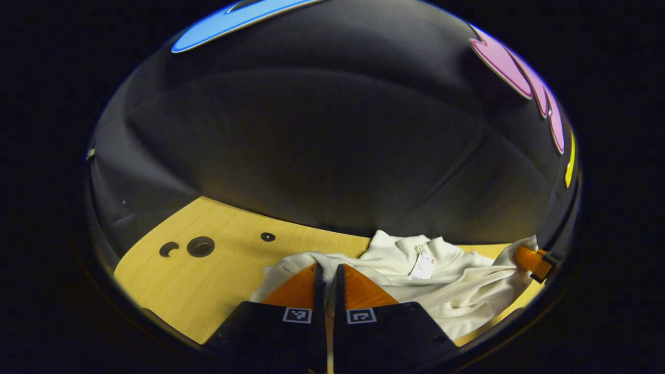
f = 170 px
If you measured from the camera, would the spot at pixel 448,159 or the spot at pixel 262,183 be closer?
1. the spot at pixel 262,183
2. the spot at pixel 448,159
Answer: 2
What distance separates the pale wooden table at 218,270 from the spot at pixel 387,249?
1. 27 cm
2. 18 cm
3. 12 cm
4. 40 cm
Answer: 1
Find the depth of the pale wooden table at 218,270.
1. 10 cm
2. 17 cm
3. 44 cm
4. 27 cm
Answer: 2
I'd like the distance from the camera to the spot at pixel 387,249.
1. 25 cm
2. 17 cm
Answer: 1
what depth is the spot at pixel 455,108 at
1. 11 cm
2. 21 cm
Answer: 1
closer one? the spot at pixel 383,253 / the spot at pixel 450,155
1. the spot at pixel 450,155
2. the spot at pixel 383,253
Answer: 1
